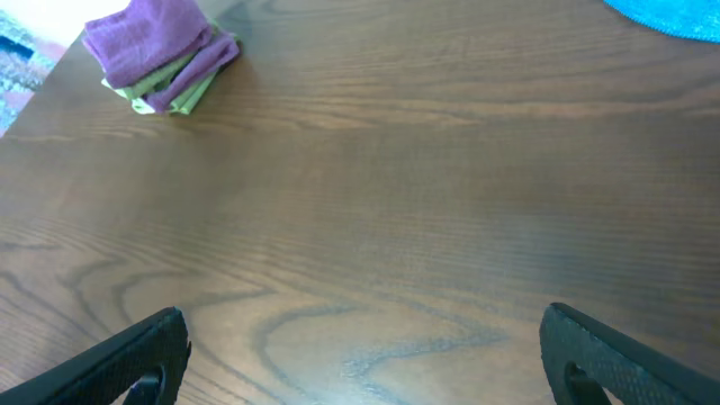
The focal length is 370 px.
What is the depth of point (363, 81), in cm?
40.9
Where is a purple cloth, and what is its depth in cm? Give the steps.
Location: (221, 51)
Edge pixels: (154, 108), (233, 38)
Apparent size = sqrt((233 - 154)**2 + (108 - 38)**2) = 106 px
Actual size ~ 14.6 cm
Distance from the camera = focal length * actual size / apparent size = 370 * 14.6 / 106 = 51.0 cm
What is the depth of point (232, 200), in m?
0.405
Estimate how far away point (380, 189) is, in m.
0.336
